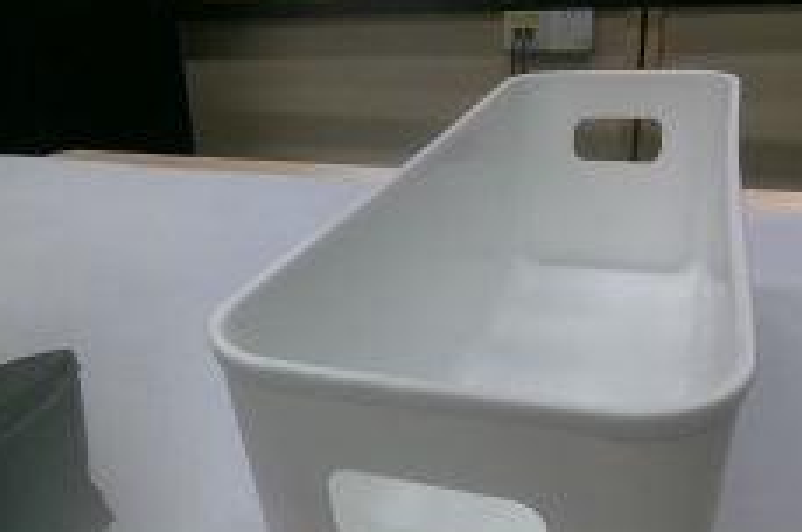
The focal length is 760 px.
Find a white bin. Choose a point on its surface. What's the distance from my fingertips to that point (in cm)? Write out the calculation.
Where the fingertips would meet: at (444, 367), depth ≈ 11.2 cm
White bin: at (485, 355), depth ≈ 31.3 cm
Ahead = object depth - fingertip depth = 31.3 - 11.2 = 20.1 cm
Right of the fingertips ≈ 3.3 cm
Down from the fingertips ≈ 0.7 cm
Total distance = sqrt(ahead^2 + right^2 + down^2) = sqrt(20.1^2 + 3.3^2 + 0.7^2) = 20.4 cm
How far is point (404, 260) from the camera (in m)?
0.238
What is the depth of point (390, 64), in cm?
162.5
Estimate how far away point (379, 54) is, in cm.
162.3
